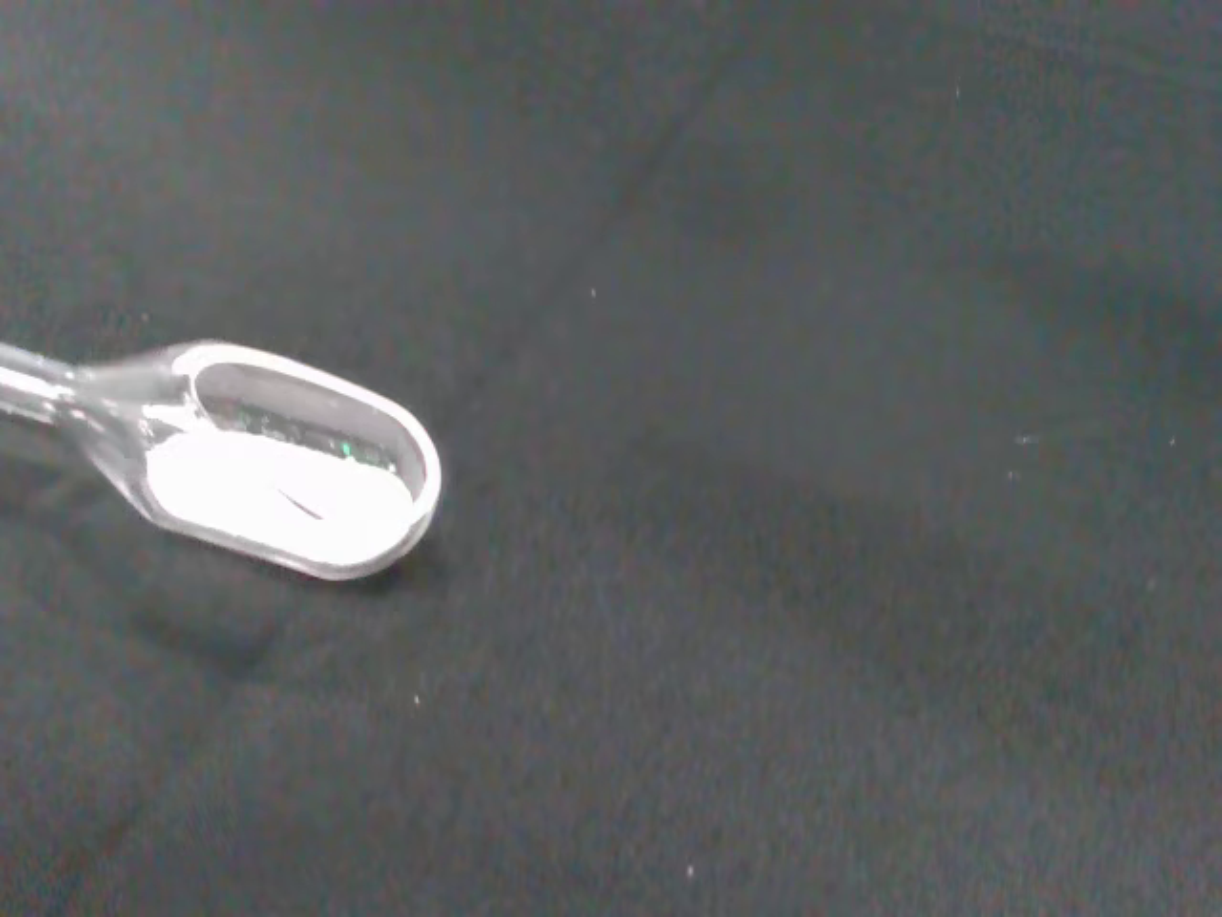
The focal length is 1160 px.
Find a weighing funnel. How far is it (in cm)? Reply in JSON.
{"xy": [287, 478], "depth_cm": 21.4}
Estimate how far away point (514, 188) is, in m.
0.326
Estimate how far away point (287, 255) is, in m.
0.289
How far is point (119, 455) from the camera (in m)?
0.214
